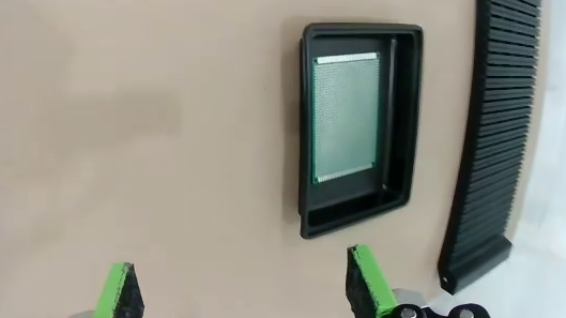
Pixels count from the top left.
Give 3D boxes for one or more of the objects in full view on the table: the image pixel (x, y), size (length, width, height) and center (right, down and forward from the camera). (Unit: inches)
1. black plastic tray: [323, 208], [7.3, 5.8, 1.2], [2.6, -1.2, 13.9] in

